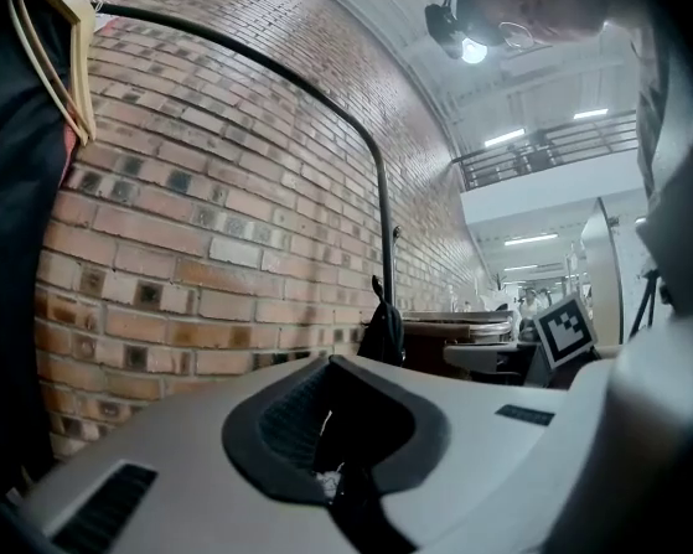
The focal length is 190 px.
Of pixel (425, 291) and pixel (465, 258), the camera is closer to pixel (425, 291).
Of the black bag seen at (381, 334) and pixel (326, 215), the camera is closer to the black bag seen at (381, 334).
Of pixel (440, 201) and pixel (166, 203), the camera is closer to pixel (166, 203).
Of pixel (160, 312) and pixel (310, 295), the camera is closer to pixel (160, 312).
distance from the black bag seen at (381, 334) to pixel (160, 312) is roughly 42.6cm
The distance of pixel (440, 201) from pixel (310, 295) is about 189.3cm.
